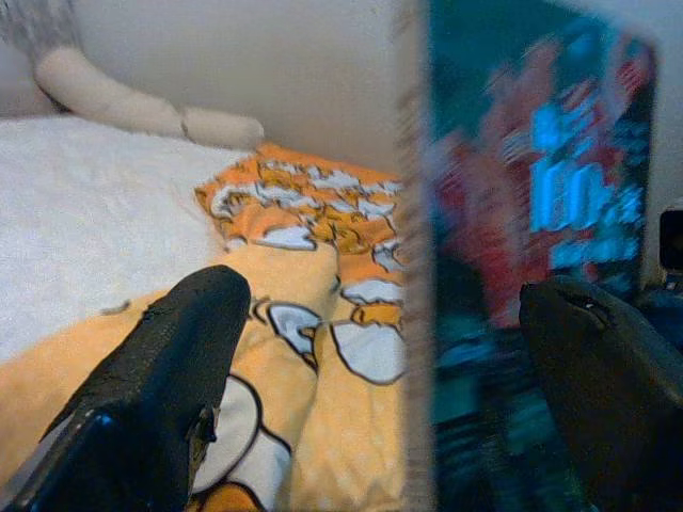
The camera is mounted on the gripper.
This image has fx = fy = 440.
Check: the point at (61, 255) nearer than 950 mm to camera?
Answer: yes
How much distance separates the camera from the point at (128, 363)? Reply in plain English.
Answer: 63 mm.
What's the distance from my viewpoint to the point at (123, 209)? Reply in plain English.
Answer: Close to 858 mm.
